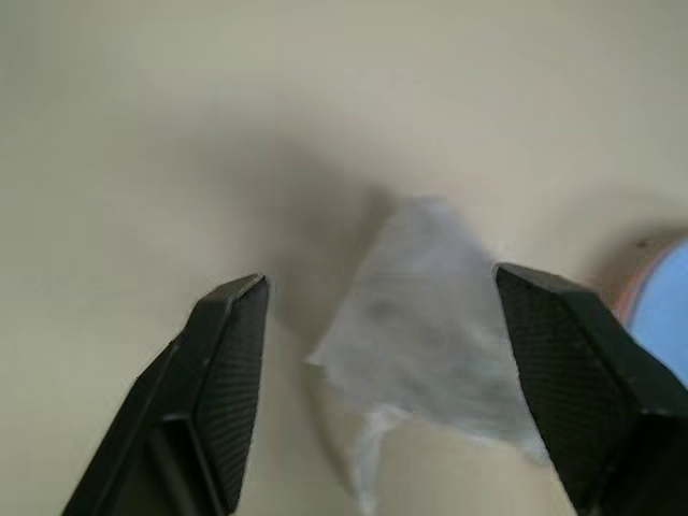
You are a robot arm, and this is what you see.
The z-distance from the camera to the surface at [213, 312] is 7.3 centimetres.
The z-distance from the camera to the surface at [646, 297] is 18.3 centimetres.
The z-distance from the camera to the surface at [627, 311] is 17.7 centimetres.
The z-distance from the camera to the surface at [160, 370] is 6.4 centimetres.
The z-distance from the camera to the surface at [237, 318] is 7.6 centimetres.
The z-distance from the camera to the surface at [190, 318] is 7.2 centimetres.
